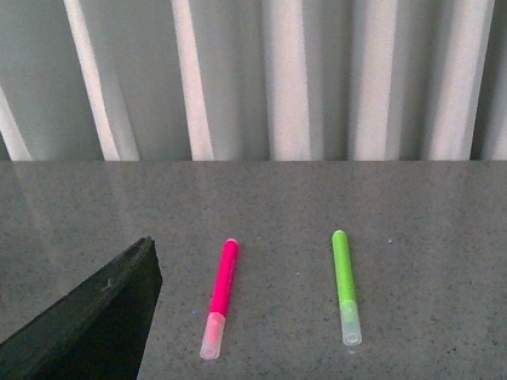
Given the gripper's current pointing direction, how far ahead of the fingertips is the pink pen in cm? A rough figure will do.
23 cm.
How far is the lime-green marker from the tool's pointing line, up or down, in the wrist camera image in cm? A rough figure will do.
26 cm down.
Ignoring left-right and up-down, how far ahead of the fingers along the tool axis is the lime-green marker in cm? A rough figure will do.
23 cm.
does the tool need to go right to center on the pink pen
Nope.
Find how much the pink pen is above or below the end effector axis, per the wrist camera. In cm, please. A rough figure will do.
27 cm down.
